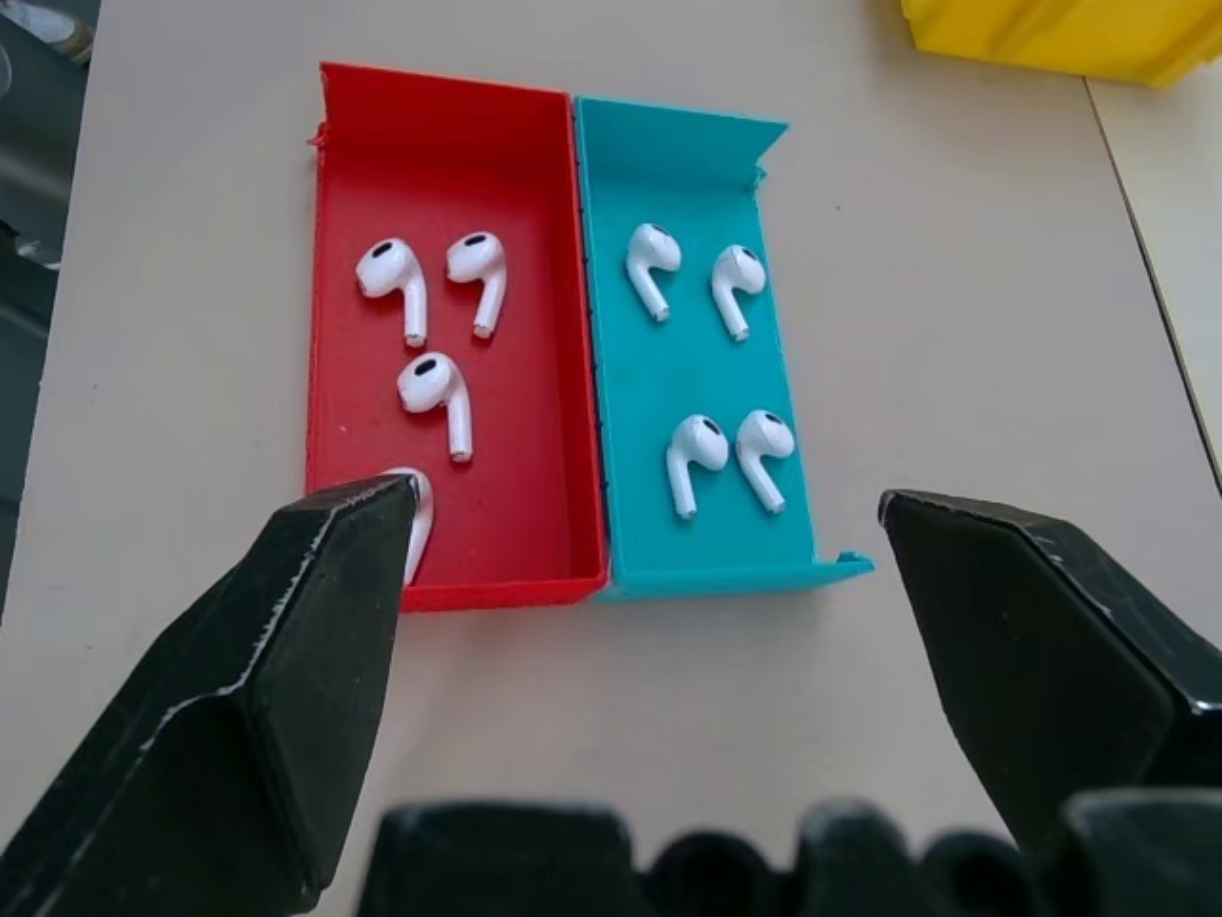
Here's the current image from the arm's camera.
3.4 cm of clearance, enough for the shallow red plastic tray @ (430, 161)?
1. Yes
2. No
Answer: 2.
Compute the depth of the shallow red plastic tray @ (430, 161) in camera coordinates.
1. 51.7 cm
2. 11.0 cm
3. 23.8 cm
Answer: 3.
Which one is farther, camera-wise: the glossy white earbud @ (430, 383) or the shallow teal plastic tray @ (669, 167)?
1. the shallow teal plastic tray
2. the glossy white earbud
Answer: 1.
